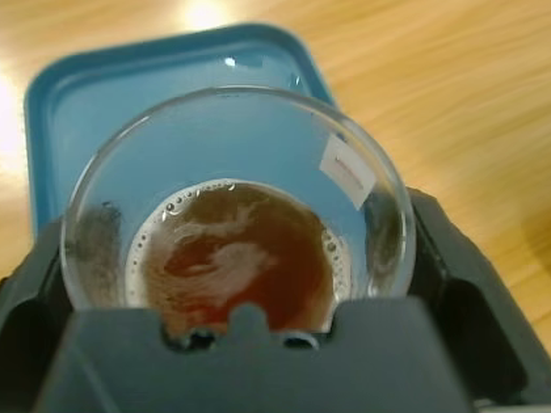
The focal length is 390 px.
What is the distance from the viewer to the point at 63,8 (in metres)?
0.27

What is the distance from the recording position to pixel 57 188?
198 millimetres

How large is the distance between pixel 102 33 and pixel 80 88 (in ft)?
0.17

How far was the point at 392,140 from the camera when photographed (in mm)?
239

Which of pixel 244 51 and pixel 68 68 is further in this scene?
pixel 244 51

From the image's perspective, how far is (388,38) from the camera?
0.28 m

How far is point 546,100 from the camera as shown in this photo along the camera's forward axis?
0.27 m

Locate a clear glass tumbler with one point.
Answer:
[238,232]

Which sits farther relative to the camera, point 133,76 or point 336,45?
point 336,45

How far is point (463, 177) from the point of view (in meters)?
0.23

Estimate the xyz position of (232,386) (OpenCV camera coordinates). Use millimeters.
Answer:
(-5, 22, 47)

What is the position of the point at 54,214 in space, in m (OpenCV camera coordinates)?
(-0.113, 0.004, 0.190)

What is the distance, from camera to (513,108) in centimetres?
26.1

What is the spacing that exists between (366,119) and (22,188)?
199 millimetres

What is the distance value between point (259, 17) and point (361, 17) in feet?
0.24

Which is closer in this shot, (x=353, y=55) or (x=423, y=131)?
(x=423, y=131)

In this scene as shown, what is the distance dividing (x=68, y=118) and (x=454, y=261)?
8.55 inches

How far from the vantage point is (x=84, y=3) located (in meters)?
0.27
